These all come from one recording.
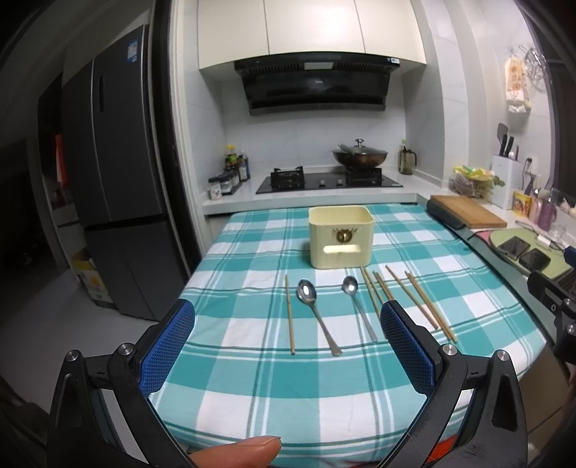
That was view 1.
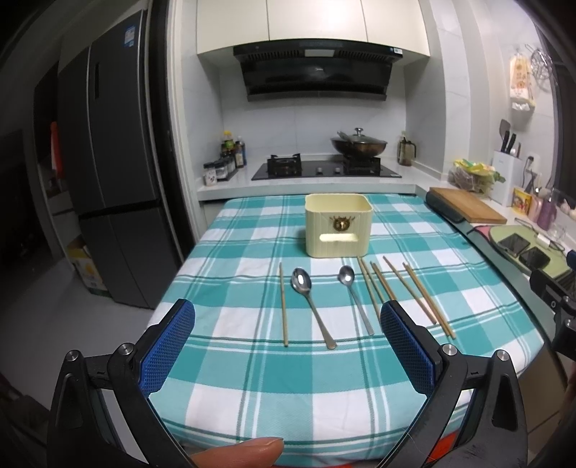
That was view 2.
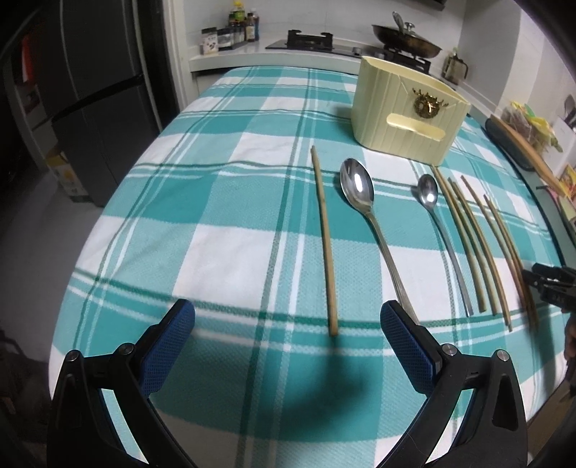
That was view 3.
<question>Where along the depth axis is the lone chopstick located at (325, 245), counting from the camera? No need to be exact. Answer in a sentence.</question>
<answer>The range from the camera to the lone chopstick located at (325, 245) is 20 cm.</answer>
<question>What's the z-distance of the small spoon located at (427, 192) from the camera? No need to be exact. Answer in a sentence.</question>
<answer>Relative to the camera, the small spoon located at (427, 192) sits at a depth of 23 cm.</answer>
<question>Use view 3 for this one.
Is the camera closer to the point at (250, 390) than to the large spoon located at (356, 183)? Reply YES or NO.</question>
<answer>YES.</answer>
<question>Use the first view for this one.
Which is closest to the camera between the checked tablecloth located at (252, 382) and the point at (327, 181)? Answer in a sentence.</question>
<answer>Between the checked tablecloth located at (252, 382) and the point at (327, 181), the lens is nearest to the checked tablecloth located at (252, 382).</answer>
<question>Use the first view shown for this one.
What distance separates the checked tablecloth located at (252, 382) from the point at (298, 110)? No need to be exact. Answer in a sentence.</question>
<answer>In the real scene, the checked tablecloth located at (252, 382) and the point at (298, 110) are separated by 147 cm, point to point.</answer>
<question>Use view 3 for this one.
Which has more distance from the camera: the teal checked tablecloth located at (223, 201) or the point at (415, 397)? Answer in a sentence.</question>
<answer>Ranking the point at (415, 397) and the teal checked tablecloth located at (223, 201) by depth, the farther comes out as the teal checked tablecloth located at (223, 201).</answer>
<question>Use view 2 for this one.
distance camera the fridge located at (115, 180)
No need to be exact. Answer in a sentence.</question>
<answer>The range from the camera to the fridge located at (115, 180) is 88 cm.</answer>
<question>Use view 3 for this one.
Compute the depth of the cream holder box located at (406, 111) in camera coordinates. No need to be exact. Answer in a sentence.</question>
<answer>The cream holder box located at (406, 111) is at a depth of 23 cm.</answer>
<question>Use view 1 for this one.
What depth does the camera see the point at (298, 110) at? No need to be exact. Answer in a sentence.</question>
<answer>Seen from the camera, the point at (298, 110) lies at a depth of 129 cm.</answer>
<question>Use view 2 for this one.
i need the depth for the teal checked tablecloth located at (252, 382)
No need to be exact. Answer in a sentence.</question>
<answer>The image puts the teal checked tablecloth located at (252, 382) at a depth of 28 cm.</answer>
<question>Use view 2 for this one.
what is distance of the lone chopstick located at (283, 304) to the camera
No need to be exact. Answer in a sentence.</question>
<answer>Seen from the camera, the lone chopstick located at (283, 304) lies at a depth of 42 cm.</answer>
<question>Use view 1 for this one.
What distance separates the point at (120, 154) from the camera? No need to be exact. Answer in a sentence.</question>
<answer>In camera coordinates, the point at (120, 154) has a depth of 84 cm.</answer>
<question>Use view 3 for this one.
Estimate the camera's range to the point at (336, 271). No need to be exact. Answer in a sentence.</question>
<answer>The point at (336, 271) has a depth from the camera of 18 cm.</answer>
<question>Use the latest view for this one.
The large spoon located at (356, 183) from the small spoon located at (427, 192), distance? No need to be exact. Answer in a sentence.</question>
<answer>The estimated distance from the small spoon located at (427, 192) to the large spoon located at (356, 183) is 10 cm.</answer>
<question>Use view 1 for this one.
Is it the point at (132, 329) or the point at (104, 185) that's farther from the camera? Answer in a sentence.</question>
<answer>Of the point at (132, 329) and the point at (104, 185), the camera is farther from the point at (132, 329).</answer>
